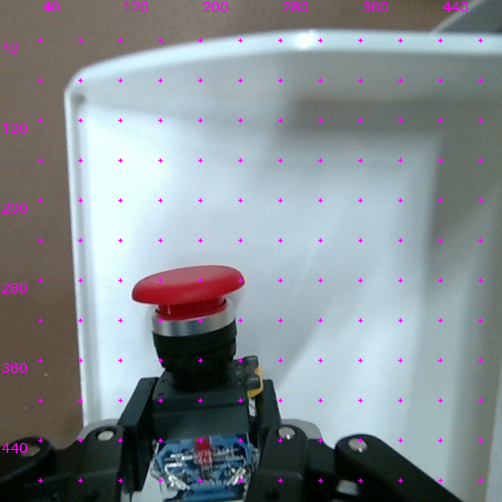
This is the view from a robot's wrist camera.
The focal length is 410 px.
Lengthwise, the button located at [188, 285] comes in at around 3.8cm.
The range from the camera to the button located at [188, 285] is 13.2cm.
